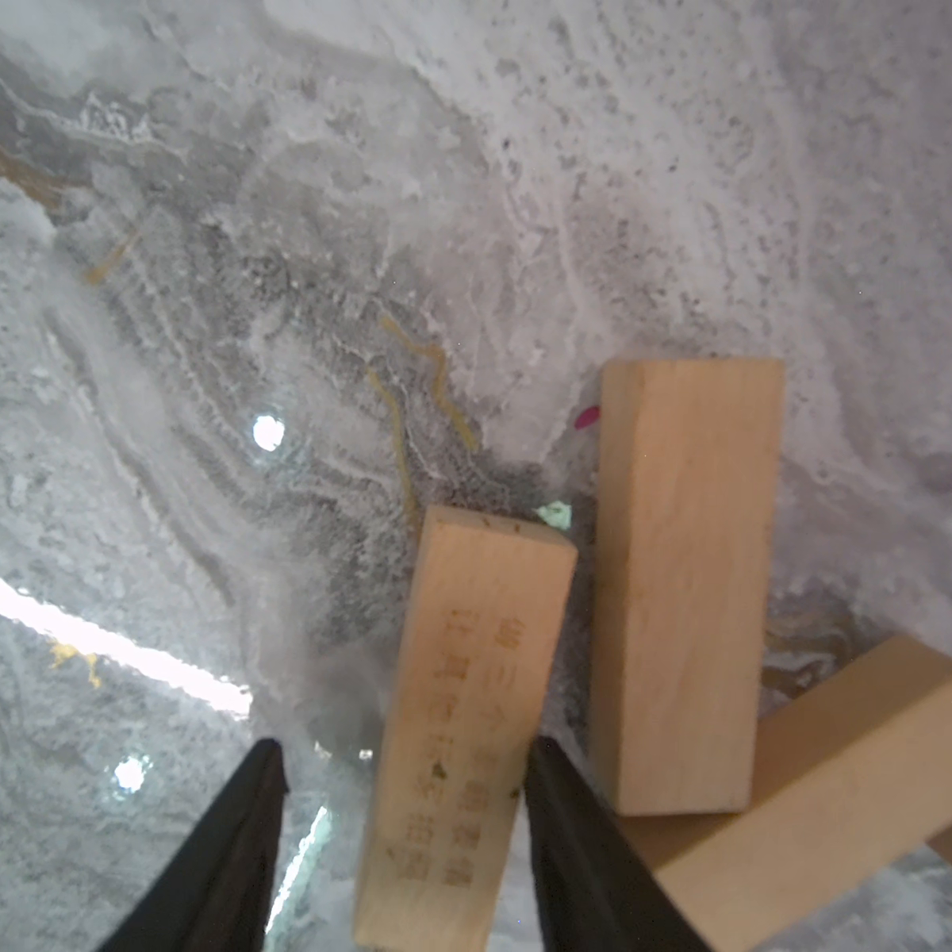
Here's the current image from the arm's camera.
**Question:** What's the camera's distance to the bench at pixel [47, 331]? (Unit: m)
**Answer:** That's 0.095 metres.

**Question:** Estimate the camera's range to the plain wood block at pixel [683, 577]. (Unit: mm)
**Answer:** Maybe 90 millimetres.

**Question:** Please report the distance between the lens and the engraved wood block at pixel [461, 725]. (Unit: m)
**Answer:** 0.090 metres, roughly.

